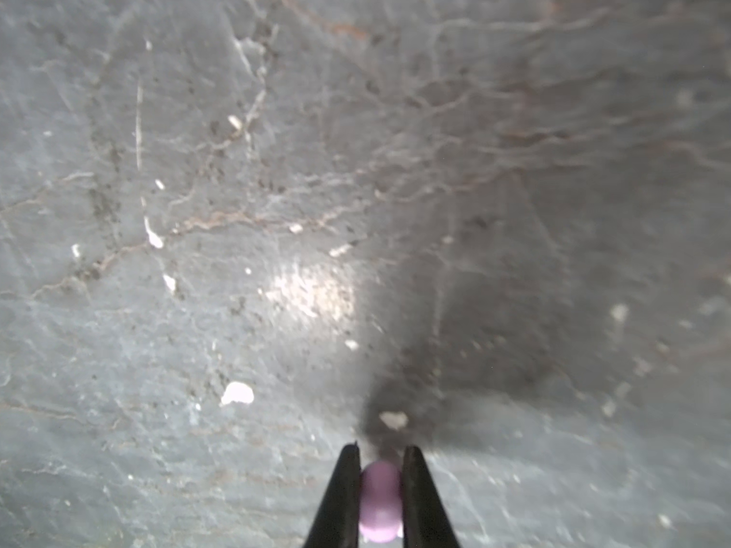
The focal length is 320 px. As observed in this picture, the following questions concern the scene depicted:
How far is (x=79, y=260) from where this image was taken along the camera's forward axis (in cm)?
10.1

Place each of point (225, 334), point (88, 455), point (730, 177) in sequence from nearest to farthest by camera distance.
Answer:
1. point (730, 177)
2. point (225, 334)
3. point (88, 455)

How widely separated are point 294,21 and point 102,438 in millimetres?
157

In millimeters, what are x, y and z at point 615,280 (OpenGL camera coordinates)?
(56, -1, -69)

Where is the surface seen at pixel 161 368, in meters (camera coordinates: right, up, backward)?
(-0.068, -0.030, -0.111)

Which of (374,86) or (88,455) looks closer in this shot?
(374,86)

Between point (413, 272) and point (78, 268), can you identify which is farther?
point (78, 268)

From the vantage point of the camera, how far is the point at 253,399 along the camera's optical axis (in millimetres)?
107

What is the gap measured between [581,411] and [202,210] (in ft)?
0.365

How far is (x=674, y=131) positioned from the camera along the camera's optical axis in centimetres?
5.8

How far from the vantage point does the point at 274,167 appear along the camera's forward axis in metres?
0.077

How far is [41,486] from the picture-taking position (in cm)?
16.0

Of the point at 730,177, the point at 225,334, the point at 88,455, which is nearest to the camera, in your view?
the point at 730,177

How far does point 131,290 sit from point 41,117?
0.150 feet

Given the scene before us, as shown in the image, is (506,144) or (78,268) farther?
(78,268)

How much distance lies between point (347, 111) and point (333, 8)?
0.056 ft

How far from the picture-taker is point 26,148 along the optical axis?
91 mm

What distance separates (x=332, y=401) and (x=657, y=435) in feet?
0.293

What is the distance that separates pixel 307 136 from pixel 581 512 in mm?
128

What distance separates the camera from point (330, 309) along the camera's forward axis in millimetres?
88

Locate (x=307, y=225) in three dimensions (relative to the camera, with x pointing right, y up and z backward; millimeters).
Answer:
(-14, 11, -81)

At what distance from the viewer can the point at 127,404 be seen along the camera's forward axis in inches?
4.82

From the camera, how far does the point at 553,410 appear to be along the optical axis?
0.279 feet
